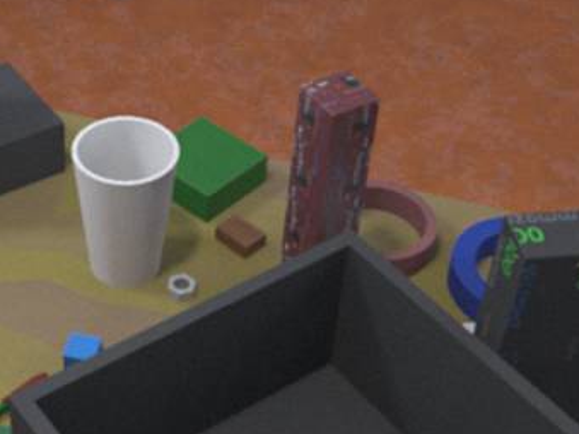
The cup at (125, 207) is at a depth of 35.3 inches.
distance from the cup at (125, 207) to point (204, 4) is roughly 64.7 inches
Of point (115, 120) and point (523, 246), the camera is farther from point (115, 120).
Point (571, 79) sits 94.1 inches from the camera.
